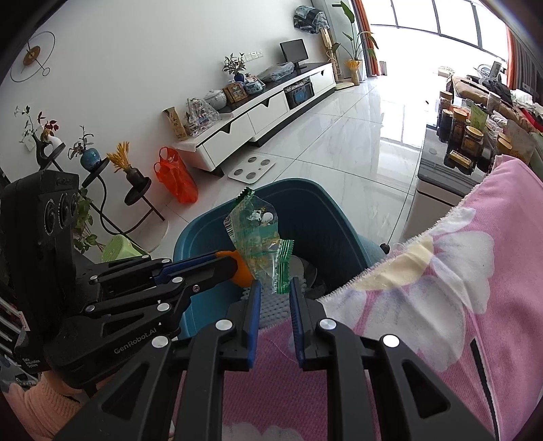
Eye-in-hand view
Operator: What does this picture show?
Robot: A black gripper holds a crinkly, see-through packet with green on it over a dark teal container, beside a pink and white cloth in a room with a white tiled floor.
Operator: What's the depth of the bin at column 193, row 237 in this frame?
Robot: The image puts the bin at column 193, row 237 at a depth of 25.8 cm.
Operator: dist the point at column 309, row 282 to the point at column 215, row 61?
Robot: The vector from the point at column 309, row 282 to the point at column 215, row 61 has a length of 191.5 cm.
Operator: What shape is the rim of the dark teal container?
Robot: Its rim is roughly oval with rounded ends.
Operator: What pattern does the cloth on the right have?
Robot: Large pink and white patches
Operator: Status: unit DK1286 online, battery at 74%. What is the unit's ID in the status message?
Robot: DK1286
